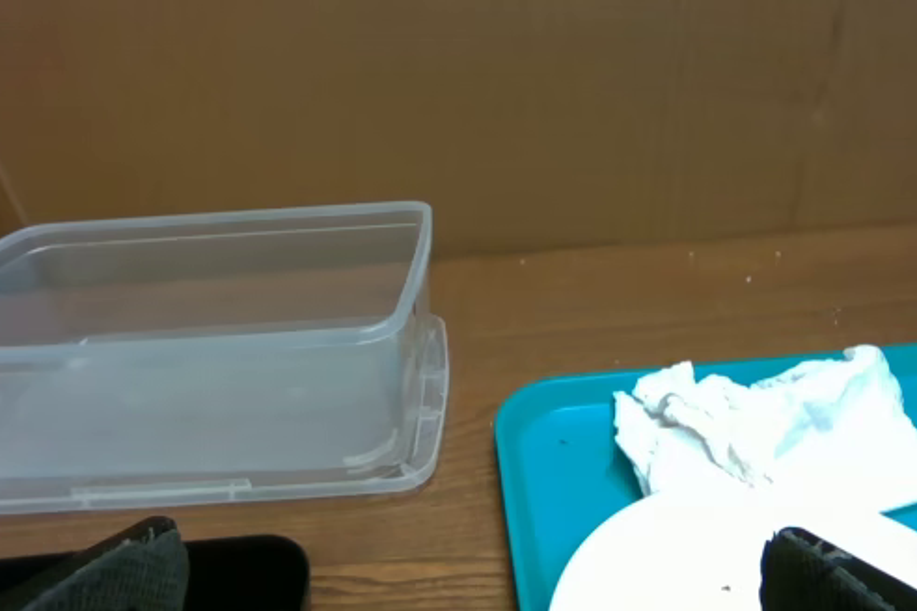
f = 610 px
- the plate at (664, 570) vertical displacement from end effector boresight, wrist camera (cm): down: 13.4
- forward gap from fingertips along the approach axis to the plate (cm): 12.0
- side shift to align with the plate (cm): right: 8.1
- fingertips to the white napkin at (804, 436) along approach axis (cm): 19.2
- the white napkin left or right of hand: right
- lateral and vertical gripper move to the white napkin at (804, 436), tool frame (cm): right: 17.3; down: 11.5
